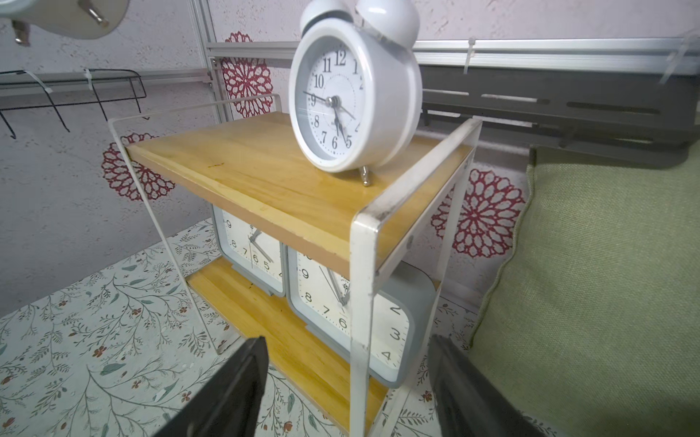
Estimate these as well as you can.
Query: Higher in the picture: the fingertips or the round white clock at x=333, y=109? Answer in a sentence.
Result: The round white clock at x=333, y=109 is higher in the picture.
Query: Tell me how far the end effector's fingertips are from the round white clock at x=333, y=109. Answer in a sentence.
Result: The Euclidean distance from the gripper fingertips to the round white clock at x=333, y=109 is 13.4 cm.
